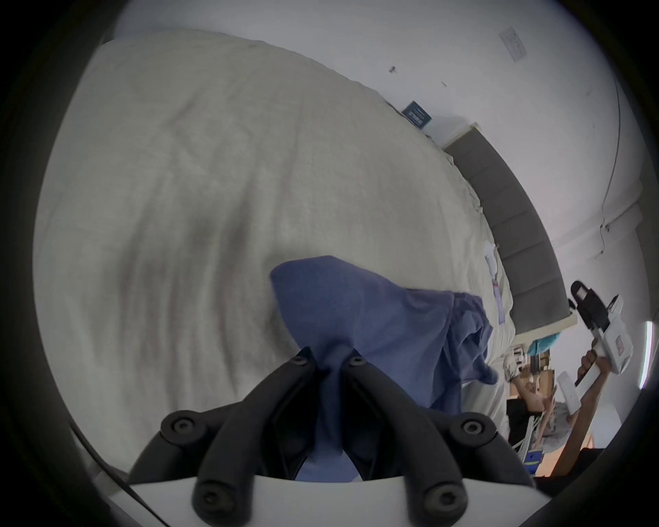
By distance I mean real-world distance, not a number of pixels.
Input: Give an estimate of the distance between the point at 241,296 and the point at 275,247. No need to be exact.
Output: 5 cm
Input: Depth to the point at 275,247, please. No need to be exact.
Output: 15 cm
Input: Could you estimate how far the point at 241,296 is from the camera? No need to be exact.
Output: 12 cm
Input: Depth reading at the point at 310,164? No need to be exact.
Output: 21 cm
